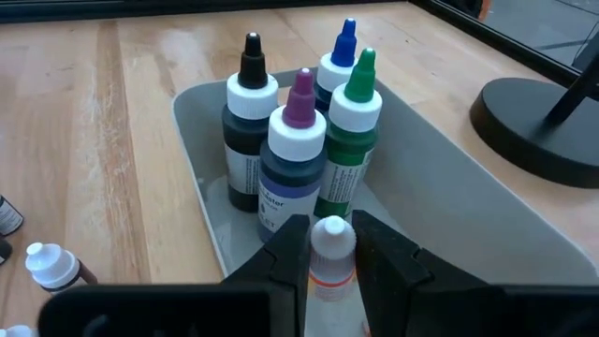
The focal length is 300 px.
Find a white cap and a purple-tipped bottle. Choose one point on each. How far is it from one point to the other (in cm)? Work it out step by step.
White cap: pixel (253, 103), depth ≈ 16.1 cm
Purple-tipped bottle: pixel (292, 150), depth ≈ 14.3 cm
Offset in the image plane ≈ 3.4 cm
Depth offset = 16.1 − 14.3 = 1.8 cm
Total distance = √(offset in the image plane² + depth offset²) = √(3.4² + 1.8²) = 3.8 cm
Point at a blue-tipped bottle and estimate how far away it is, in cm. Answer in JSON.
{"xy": [338, 62], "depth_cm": 18.3}
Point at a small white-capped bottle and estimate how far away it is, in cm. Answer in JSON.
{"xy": [333, 234], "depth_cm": 9.0}
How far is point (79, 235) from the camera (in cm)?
19.7
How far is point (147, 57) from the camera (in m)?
0.360
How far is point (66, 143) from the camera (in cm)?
25.1
